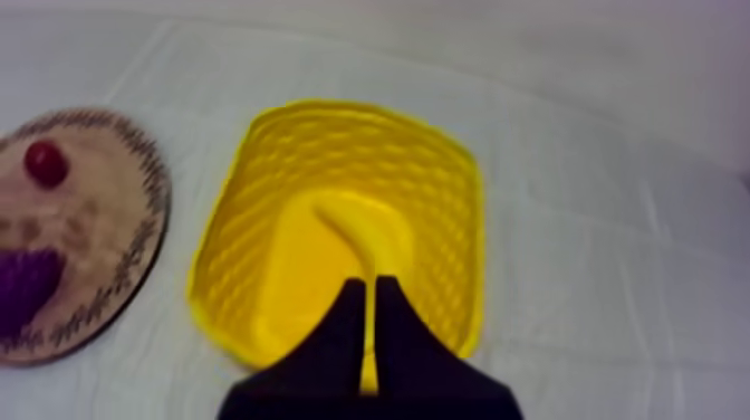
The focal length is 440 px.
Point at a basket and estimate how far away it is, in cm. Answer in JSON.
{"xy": [349, 203], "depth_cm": 40.2}
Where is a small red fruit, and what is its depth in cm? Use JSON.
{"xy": [45, 161], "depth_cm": 33.1}
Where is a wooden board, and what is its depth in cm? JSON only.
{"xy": [97, 218], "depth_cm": 34.3}
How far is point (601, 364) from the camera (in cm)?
35.4
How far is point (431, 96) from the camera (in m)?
0.518
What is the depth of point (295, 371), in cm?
7.6
